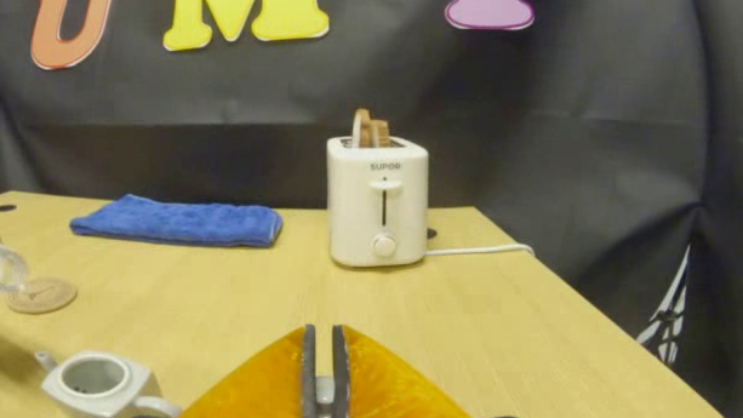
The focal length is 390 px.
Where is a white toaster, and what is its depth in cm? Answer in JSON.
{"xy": [378, 177], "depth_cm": 44.9}
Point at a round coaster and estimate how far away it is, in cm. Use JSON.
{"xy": [44, 296], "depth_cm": 31.4}
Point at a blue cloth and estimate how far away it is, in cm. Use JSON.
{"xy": [147, 219], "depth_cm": 57.4}
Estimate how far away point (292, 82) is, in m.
0.681
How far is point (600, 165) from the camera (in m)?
0.580
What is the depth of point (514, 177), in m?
0.653
